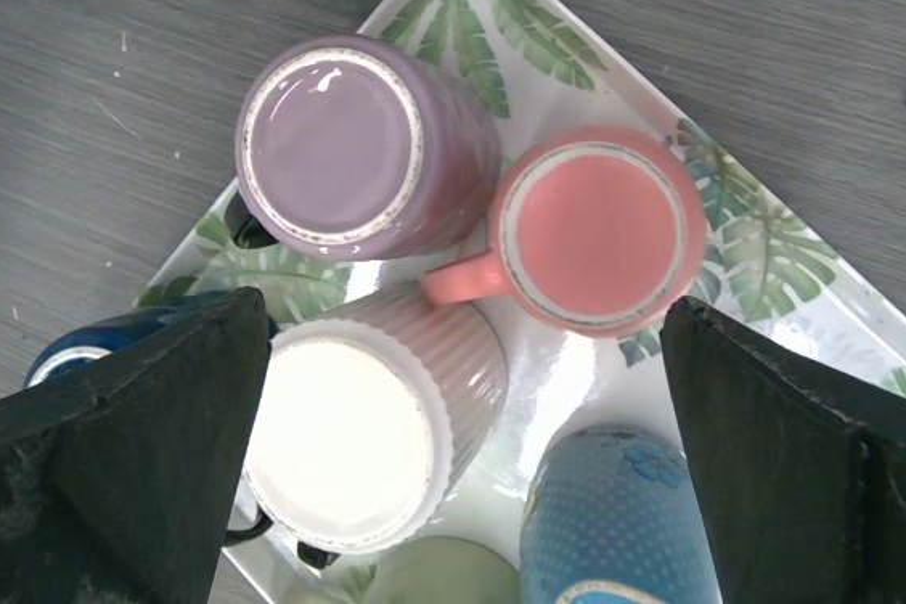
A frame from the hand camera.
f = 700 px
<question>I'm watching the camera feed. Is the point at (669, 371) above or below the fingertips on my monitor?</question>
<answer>Below.</answer>
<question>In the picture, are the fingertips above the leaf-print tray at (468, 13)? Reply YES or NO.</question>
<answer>NO.</answer>
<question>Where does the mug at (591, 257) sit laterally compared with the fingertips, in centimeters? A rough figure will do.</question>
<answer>Right: 4 centimeters.</answer>
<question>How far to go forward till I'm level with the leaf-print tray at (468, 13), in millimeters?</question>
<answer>200 millimeters.</answer>
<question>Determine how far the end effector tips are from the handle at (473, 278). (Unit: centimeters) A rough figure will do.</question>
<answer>9 centimeters.</answer>
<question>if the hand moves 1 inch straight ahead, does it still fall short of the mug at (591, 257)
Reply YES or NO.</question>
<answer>YES.</answer>
